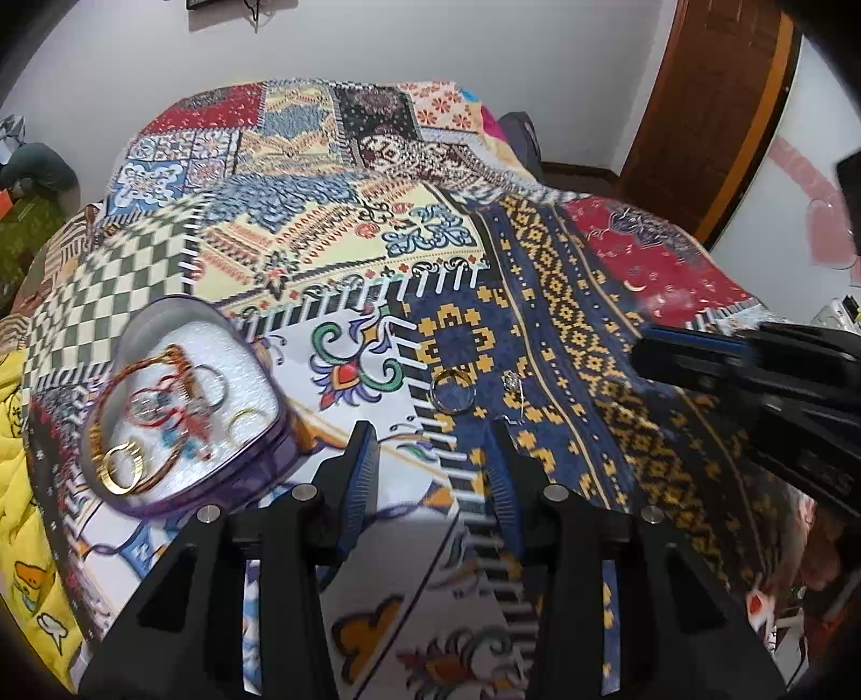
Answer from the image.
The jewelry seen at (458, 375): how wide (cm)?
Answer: It measures about 2 centimetres.
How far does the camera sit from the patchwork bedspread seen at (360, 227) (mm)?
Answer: 181 millimetres or so.
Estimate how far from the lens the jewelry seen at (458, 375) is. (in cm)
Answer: Roughly 16 centimetres from the viewpoint.
